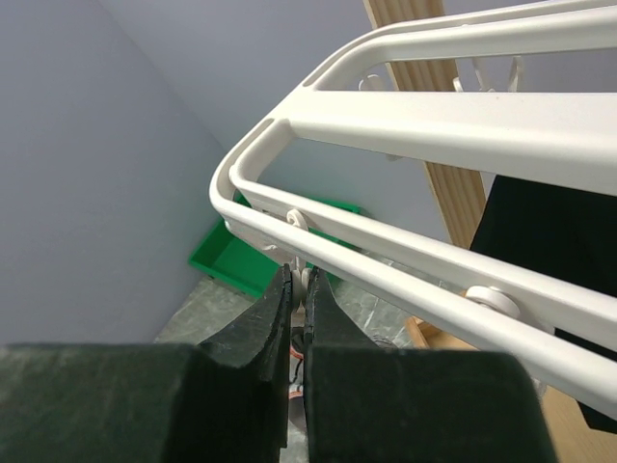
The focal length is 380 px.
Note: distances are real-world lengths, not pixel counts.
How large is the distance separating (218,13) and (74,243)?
51.1 centimetres

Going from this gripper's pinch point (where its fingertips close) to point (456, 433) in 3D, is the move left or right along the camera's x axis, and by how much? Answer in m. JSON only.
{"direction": "right", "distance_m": 0.016}

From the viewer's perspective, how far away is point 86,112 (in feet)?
2.332

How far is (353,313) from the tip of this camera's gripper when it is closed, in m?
0.535

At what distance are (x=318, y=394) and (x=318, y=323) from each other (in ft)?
0.193

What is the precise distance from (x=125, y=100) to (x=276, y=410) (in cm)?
83.8

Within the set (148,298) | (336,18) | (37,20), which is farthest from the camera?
(148,298)

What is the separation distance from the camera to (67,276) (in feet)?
2.419

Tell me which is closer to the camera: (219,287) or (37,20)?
(37,20)

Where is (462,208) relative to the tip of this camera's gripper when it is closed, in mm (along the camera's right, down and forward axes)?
(153, -39, 232)

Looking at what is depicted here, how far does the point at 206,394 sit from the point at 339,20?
0.487 metres

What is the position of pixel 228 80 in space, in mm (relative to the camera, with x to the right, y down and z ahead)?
(-158, -267, 676)

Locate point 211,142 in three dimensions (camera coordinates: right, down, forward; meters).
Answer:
(-0.250, -0.209, 0.907)

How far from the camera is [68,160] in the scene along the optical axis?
70.5 centimetres

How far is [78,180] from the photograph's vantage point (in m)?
0.722

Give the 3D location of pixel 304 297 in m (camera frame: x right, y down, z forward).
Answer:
(-0.004, 0.021, 0.115)

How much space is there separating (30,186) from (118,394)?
813 millimetres

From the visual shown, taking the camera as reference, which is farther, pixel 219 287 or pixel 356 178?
pixel 219 287

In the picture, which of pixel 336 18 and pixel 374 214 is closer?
pixel 336 18

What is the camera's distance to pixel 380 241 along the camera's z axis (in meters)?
0.129

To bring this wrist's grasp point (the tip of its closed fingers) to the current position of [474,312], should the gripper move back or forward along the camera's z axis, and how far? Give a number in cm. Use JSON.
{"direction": "back", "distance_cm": 5.0}

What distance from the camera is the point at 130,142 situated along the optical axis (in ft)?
2.549

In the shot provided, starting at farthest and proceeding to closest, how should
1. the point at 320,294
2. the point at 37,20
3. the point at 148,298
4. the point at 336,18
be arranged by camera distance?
the point at 148,298 > the point at 37,20 > the point at 336,18 > the point at 320,294

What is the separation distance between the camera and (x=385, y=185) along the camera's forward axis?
664 mm

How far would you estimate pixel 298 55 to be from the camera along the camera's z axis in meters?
0.530

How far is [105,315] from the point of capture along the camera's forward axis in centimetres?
80.3

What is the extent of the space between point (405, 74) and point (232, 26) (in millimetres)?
381
